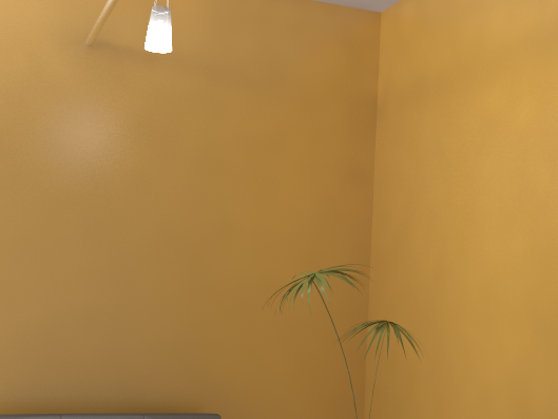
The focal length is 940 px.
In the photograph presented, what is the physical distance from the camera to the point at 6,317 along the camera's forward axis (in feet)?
25.2

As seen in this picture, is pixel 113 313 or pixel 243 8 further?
pixel 243 8

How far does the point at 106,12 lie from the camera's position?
23.0ft

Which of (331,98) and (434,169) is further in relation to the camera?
(331,98)

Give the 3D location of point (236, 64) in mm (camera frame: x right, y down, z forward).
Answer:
(-377, -1302, 8439)

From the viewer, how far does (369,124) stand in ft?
28.9

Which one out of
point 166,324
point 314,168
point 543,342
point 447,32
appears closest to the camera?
point 543,342

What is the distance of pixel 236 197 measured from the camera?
27.4 ft

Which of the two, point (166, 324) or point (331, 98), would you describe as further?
point (331, 98)

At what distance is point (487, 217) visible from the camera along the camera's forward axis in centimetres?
677

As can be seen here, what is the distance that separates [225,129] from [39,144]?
157 cm

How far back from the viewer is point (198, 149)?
27.1ft

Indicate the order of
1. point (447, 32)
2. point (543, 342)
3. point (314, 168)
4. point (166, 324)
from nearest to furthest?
point (543, 342) < point (447, 32) < point (166, 324) < point (314, 168)

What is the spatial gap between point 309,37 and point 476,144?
235 cm

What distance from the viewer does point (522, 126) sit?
641cm

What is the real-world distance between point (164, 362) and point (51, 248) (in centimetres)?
133

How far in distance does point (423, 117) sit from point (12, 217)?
11.4 ft

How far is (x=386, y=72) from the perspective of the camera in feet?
28.6

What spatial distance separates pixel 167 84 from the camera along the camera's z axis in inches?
324

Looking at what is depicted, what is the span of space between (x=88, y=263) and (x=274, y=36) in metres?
2.62

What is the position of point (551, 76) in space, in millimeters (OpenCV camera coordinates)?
(1825, -891, 6121)

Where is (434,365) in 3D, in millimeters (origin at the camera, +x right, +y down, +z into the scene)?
(1229, 1236, 7387)

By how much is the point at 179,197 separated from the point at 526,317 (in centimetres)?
331
